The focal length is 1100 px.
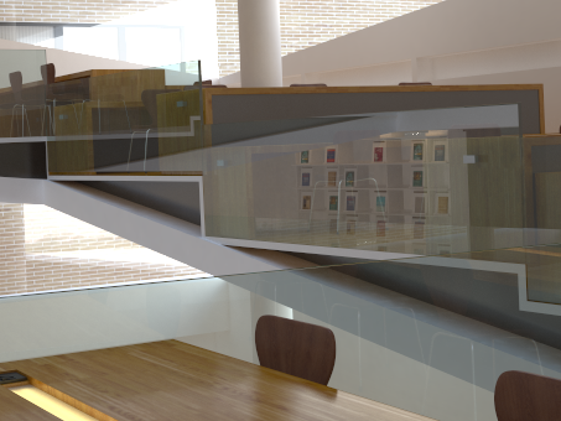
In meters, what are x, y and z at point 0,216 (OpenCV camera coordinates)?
(-3.64, 0.07, 14.18)

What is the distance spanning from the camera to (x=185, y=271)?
15.6 meters

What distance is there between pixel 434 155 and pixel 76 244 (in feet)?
31.9

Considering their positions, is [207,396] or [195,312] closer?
[207,396]

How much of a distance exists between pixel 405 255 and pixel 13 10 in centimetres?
964

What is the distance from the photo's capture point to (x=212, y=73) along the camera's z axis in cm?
1574

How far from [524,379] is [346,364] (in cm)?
140

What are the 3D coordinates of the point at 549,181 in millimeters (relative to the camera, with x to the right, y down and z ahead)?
(1240, -137, 5127)

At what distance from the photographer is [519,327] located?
3914mm

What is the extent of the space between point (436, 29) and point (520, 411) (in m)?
9.55

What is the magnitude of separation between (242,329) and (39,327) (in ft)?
2.10

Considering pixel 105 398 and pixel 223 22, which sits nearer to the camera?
pixel 105 398

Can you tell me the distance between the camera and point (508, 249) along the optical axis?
12.7ft

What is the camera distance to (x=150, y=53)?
1522cm

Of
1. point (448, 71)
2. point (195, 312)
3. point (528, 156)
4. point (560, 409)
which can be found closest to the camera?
point (560, 409)

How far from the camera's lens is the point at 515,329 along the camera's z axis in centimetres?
391

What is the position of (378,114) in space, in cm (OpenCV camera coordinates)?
(54, -53, 605)

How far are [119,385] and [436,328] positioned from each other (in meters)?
1.42

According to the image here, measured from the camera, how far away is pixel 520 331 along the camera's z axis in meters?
3.92

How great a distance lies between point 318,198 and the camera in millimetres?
6527

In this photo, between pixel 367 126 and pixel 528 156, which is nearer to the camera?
pixel 528 156

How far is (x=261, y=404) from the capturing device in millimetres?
2430

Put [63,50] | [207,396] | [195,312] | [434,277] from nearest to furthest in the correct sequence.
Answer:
[207,396] → [195,312] → [434,277] → [63,50]
